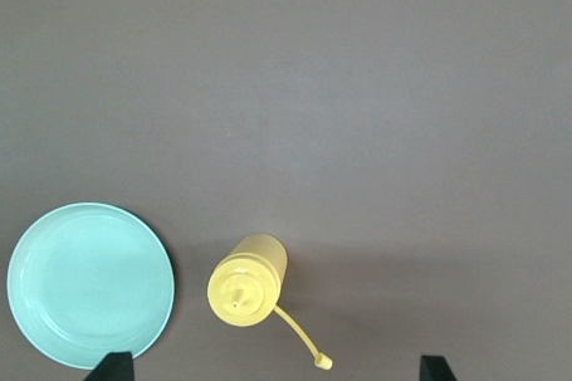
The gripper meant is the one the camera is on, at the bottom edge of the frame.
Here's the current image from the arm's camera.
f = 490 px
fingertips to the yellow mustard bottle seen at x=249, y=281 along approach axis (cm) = 25.4
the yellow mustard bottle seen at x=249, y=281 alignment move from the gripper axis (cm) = 4.2 left, 4.8 down
